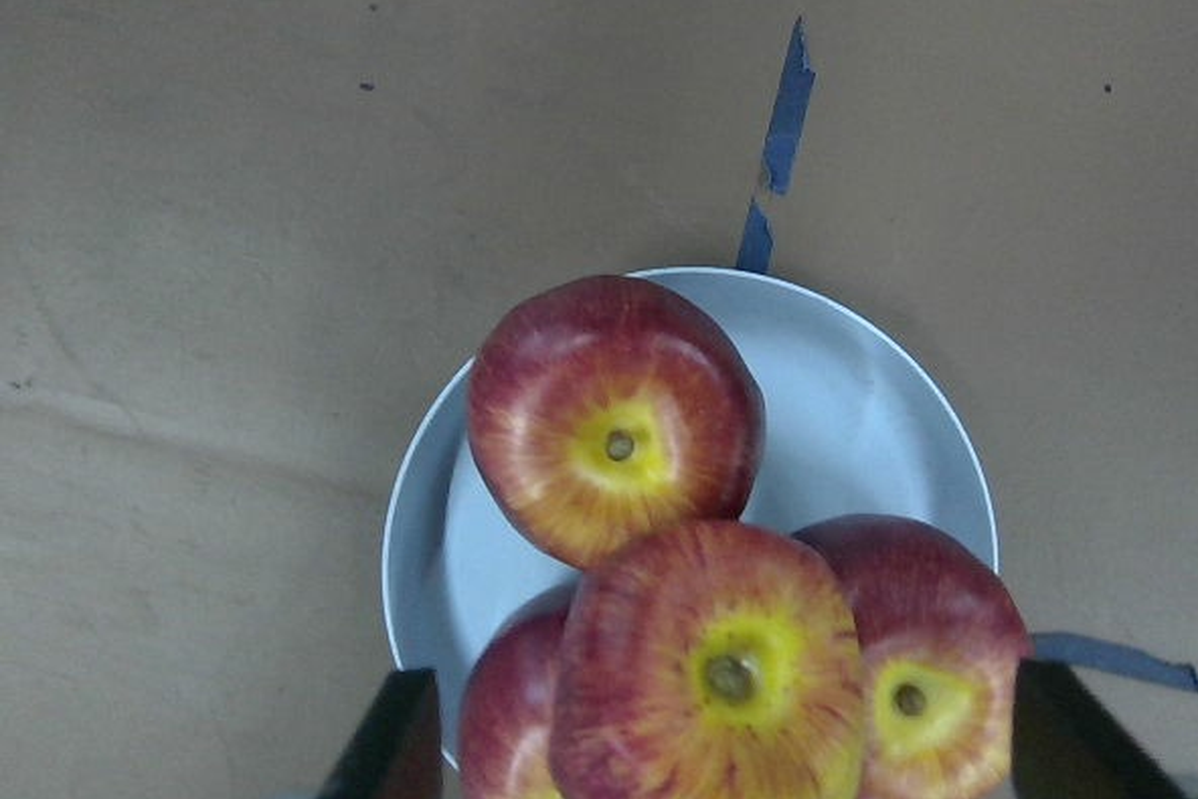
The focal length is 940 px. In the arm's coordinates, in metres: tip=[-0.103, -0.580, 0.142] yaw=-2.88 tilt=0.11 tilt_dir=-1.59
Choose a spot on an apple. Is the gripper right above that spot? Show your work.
Apple: at (709, 680)
Going straight down, the gripper lands at: (714, 661)
Gap right in the picture ≈ -0.001 m
Gap up in the picture ≈ -0.003 m
Picture right, in the arm's axes = (cos(yaw), sin(yaw)) = (cos(-2.88), sin(-2.88)) = (-0.966, -0.259)
Picture up, in the arm's axes = (-sin(yaw), cos(yaw)) = (0.259, -0.966)
Move = gap right * picture right + gap up * picture up = -0.001 * (-0.966, -0.259) + (-0.003) * (0.259, -0.966) = (0.000, 0.003) m
New position = tip + move = (-0.103, -0.580) + (0.000, 0.003) = (-0.103, -0.577) m
Distance to move = sqrt(0.000^2 + 0.003^2) = 0.003 m
Lined up (within 0.02 m)? 0.003 < 0.02, so yes
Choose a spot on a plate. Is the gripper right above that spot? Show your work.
Plate: at (871, 409)
Going straight down, the gripper lands at: (714, 661)
Gap right in the picture ≈ 0.058 m
Gap up in the picture ≈ 0.039 m
Picture right, in the arm's axes = (cos(yaw), sin(yaw)) = (cos(-2.88), sin(-2.88)) = (-0.966, -0.259)
Picture up, in the arm's axes = (-sin(yaw), cos(yaw)) = (0.259, -0.966)
Move = gap right * picture right + gap up * picture up = 0.058 * (-0.966, -0.259) + 0.039 * (0.259, -0.966) = (-0.046, -0.053) m
New position = tip + move = (-0.103, -0.580) + (-0.046, -0.053) = (-0.149, -0.633) m
Distance to move = sqrt((-0.046)^2 + (-0.053)^2) = 0.070 m
Lined up (within 0.02 m)? 0.070 >= 0.02, so no
